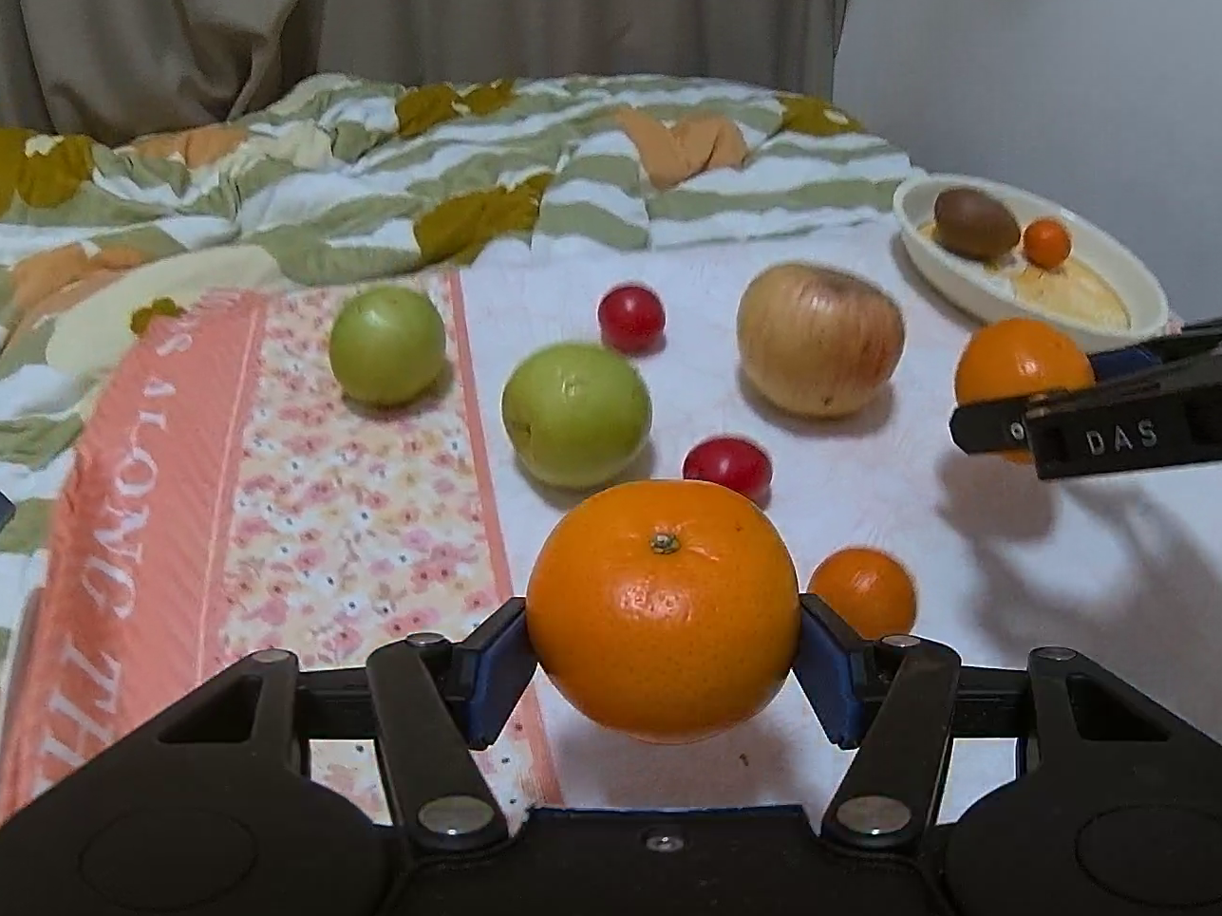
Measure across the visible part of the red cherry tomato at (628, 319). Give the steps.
True size ≈ 3.1 cm
Endpoints: (598, 319), (665, 319)
Size in pixels = 665 − 598 = 67 px
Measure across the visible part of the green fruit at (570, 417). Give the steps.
True size ≈ 5.2 cm
Endpoints: (512, 443), (644, 385)
Size in pixels = √((644 − 512)² + (443 − 385)²) = 144 px
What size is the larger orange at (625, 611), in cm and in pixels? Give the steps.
True size ≈ 5.2 cm
Endpoints: (527, 611), (799, 611)
Size in pixels = 799 − 527 = 272 px
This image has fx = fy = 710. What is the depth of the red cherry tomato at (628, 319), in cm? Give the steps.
Distance = focal length × true size / size in pixels = 710 × 3.1 / 67 = 32.9 cm
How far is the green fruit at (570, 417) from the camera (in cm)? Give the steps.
Distance = focal length × true size / size in pixels = 710 × 5.2 / 144 = 25.6 cm
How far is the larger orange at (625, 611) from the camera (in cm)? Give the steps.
Distance = focal length × true size / size in pixels = 710 × 5.2 / 272 = 13.6 cm
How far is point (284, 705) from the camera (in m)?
0.081
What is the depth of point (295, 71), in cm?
109.9
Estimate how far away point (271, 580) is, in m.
0.224
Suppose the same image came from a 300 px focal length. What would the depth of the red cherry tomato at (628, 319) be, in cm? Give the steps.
Distance = focal length × true size / size in pixels = 300 × 3.1 / 67 = 13.9 cm
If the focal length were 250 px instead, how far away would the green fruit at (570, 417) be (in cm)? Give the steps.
Distance = focal length × true size / size in pixels = 250 × 5.2 / 144 = 9.0 cm
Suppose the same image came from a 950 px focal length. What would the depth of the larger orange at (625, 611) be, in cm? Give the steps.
Distance = focal length × true size / size in pixels = 950 × 5.2 / 272 = 18.2 cm
